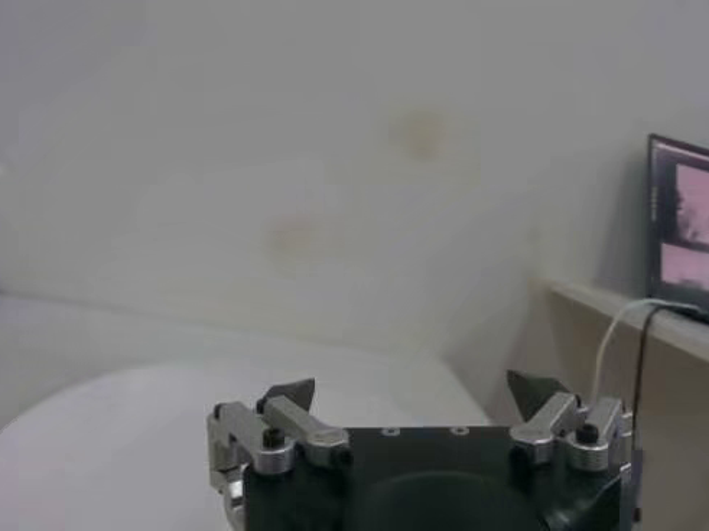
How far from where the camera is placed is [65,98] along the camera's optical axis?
2.098 ft

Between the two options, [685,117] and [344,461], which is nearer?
[344,461]

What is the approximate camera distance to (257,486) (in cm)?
13.8

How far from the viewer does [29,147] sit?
2.092 ft

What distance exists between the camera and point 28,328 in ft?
1.835

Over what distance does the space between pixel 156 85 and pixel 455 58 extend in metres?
0.412

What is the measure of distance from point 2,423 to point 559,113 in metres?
0.760

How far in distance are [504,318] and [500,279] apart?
0.213ft

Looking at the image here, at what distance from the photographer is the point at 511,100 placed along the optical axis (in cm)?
70.0

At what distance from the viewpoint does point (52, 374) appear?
46.4 cm

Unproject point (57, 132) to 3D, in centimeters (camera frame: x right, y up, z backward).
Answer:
(-38.1, 17.1, -64.2)

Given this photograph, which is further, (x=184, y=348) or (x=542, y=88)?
(x=542, y=88)

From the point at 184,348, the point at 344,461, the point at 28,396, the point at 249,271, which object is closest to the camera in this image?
the point at 344,461

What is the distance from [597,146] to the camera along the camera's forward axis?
728mm

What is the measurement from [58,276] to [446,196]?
0.543 m

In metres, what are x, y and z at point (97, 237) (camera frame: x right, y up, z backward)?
(-0.338, 0.037, -0.654)

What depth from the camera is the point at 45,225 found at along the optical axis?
645 millimetres

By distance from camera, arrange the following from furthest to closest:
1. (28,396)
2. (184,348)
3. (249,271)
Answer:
1. (249,271)
2. (184,348)
3. (28,396)

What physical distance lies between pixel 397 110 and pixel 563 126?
0.264 m

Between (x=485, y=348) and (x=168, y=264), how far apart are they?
491 mm

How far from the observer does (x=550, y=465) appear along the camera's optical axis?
0.466 ft

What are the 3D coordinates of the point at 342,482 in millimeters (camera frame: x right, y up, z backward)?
(-3, -63, -137)

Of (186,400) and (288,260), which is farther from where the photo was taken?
(288,260)
